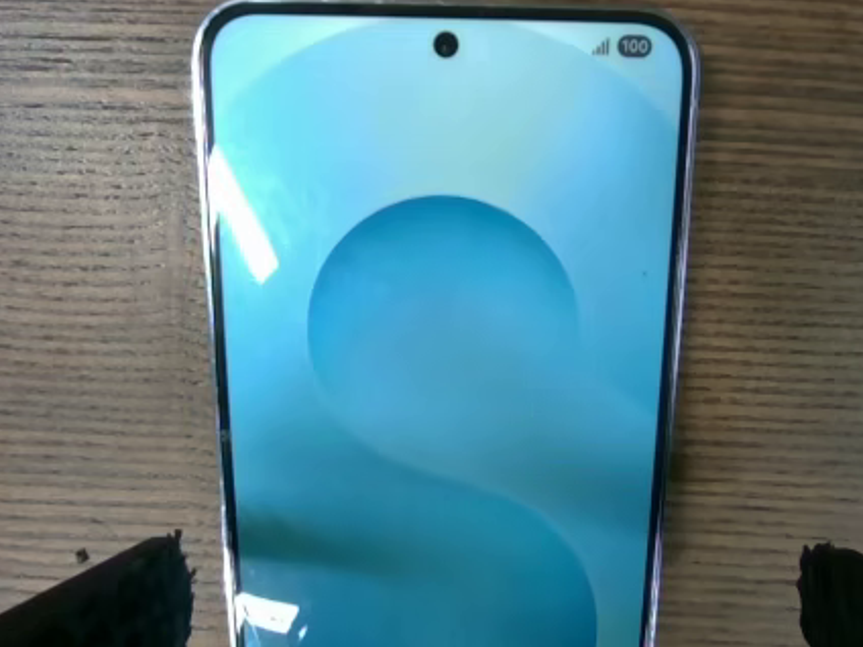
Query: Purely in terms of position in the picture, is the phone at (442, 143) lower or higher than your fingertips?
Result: In the picture, the phone at (442, 143) appears higher than the fingertips.
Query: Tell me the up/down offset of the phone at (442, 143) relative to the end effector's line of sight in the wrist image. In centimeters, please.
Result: The vertical component of the phone's offset from the gripper axis, in the wrist image, is 5.7cm up.
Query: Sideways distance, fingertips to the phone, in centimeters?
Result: For the fingers to line up with the phone, the hand should shift 0.9cm to the left.
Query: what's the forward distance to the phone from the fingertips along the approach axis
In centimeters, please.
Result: Looking down the gripper's axis, the fingertips are behind the phone by 2.8cm.
